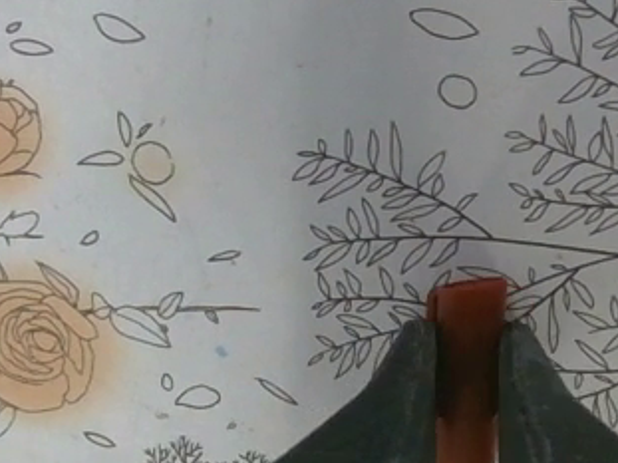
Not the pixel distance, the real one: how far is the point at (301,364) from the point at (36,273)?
0.051m
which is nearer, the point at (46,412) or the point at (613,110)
the point at (613,110)
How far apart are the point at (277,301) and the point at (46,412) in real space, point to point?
0.052m
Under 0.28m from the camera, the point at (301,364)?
yes
